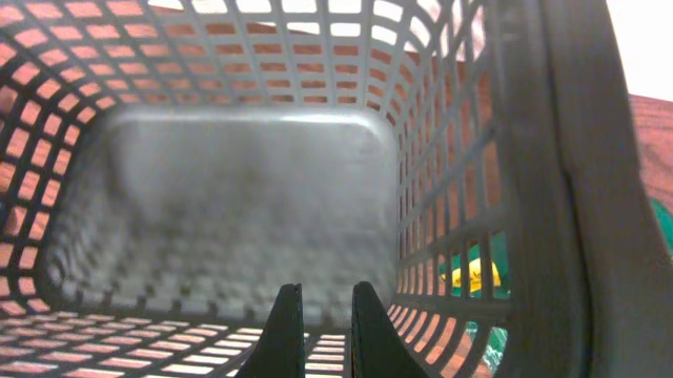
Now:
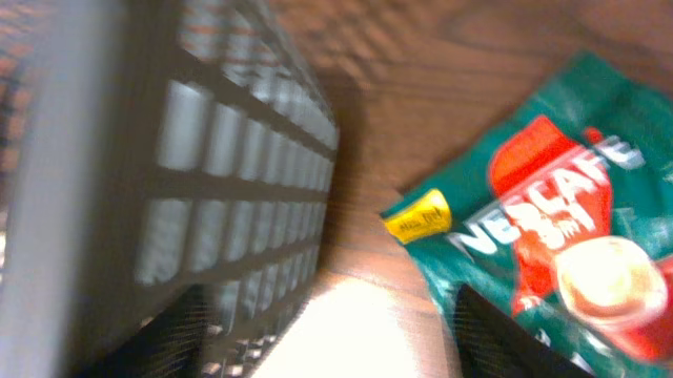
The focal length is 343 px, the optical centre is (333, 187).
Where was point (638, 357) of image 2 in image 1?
out of view
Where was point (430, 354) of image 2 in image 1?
out of view
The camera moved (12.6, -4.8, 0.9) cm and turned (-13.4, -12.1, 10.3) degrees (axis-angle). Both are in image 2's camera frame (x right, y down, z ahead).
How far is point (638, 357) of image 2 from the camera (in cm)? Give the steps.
Match in image 1: out of view, so can't triangulate
Estimated depth ≈ 18.9 cm
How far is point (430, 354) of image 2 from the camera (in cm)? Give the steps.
Match in image 1: out of view, so can't triangulate
Estimated depth ≈ 29.8 cm
